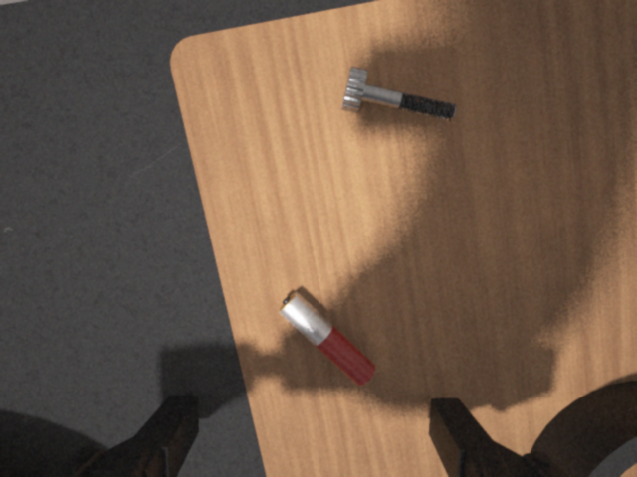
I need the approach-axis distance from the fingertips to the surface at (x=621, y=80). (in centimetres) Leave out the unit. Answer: 0.8
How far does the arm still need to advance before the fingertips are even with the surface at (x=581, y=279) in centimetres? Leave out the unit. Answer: 0.8
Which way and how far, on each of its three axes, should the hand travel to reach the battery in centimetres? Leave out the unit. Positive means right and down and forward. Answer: 0.5, -3.4, -0.4
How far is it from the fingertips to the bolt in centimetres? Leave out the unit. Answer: 12.4
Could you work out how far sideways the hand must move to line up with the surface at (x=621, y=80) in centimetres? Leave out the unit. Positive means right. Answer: 11.6
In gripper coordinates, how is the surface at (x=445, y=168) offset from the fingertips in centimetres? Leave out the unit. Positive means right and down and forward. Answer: 5.1, -9.8, 0.7
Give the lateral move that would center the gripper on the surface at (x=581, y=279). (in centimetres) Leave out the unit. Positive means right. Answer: 10.9
